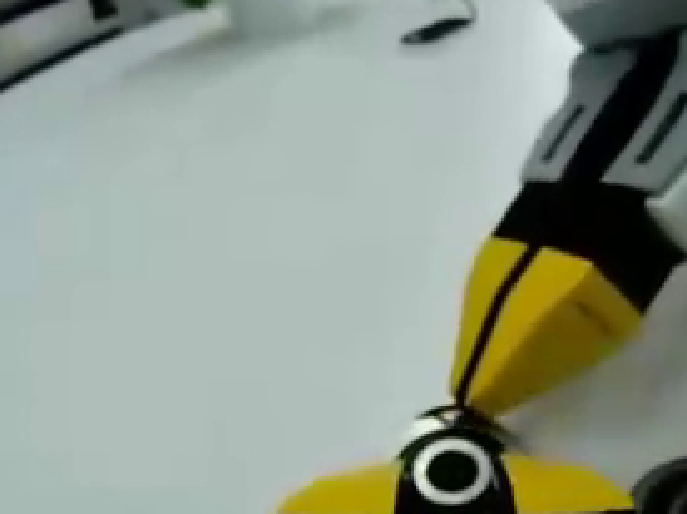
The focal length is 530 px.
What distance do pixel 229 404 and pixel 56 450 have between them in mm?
73

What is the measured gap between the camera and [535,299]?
0.121 m

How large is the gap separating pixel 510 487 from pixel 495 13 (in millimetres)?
678

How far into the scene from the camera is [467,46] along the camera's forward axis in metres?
0.512

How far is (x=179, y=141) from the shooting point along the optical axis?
40.2cm

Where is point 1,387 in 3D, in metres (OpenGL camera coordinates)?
(-0.159, -0.060, -0.203)

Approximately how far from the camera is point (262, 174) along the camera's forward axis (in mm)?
325

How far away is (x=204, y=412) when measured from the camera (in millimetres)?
178

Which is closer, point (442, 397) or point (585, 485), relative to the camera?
point (585, 485)

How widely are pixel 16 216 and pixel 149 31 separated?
0.855 meters

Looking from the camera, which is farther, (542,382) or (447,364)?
(447,364)

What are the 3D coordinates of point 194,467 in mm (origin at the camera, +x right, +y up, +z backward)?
(-50, -68, -160)

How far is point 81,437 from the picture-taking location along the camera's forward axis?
0.175m

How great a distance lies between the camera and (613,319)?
115mm

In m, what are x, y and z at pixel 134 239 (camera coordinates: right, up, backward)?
(-0.120, 0.008, -0.288)

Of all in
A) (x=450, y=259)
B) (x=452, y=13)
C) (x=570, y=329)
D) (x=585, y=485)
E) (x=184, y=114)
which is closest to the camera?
(x=585, y=485)

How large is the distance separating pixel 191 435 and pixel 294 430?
0.121ft

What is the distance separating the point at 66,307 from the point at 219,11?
39.18 inches

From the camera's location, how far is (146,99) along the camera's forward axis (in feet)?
1.759

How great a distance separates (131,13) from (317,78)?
6.483 ft

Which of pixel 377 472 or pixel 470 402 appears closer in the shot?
pixel 377 472

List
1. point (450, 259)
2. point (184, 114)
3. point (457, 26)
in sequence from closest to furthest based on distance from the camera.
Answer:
1. point (450, 259)
2. point (184, 114)
3. point (457, 26)

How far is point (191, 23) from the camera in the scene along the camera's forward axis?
979 millimetres
